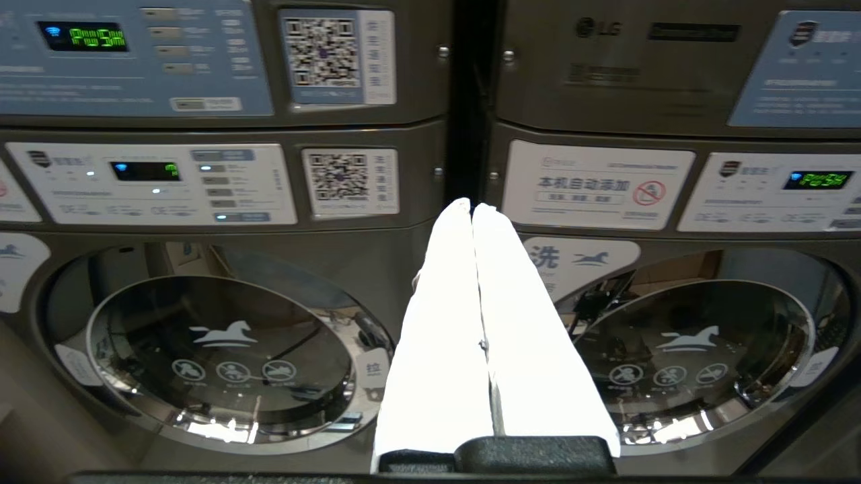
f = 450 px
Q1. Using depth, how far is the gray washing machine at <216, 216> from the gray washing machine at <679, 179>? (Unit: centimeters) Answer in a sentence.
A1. Measured point to point, the gray washing machine at <216, 216> and the gray washing machine at <679, 179> are 51.9 cm apart.

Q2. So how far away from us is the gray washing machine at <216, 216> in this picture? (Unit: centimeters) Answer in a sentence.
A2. From where the picture was taken, the gray washing machine at <216, 216> is about 51.2 cm away.

